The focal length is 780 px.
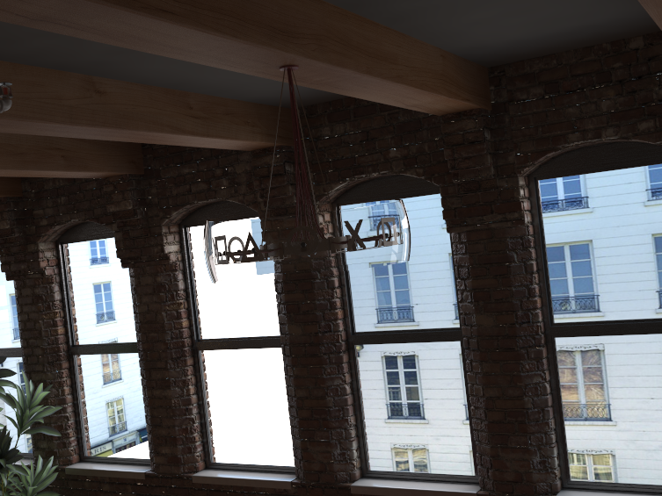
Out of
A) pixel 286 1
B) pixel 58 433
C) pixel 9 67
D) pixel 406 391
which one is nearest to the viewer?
pixel 286 1

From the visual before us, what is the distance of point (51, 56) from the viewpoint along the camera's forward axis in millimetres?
3575

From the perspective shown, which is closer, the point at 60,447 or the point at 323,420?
the point at 323,420

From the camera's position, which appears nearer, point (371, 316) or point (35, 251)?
point (371, 316)

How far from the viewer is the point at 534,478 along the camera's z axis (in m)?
4.85

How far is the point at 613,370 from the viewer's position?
15.5 ft

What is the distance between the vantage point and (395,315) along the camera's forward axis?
5.50 m

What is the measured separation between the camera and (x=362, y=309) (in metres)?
5.63

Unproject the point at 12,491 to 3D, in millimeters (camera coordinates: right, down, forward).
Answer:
(-2967, 2275, 7485)

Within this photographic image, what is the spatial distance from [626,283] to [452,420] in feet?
4.94

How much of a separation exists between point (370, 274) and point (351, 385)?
83 centimetres

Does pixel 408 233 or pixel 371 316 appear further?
pixel 371 316

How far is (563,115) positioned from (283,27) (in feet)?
7.57

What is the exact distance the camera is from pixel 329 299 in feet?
18.4

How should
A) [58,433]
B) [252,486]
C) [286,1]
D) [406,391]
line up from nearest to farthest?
[286,1], [406,391], [252,486], [58,433]

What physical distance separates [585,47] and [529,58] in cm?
34

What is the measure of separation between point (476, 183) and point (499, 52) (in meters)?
0.84

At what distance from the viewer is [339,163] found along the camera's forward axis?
537 cm

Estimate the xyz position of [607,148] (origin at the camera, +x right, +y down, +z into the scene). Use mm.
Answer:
(1673, -602, 4631)

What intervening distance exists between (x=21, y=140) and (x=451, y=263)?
119 inches

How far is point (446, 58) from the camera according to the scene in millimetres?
4204

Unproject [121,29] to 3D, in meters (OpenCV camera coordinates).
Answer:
(-0.63, -0.66, 2.36)

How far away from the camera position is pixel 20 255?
23.4ft
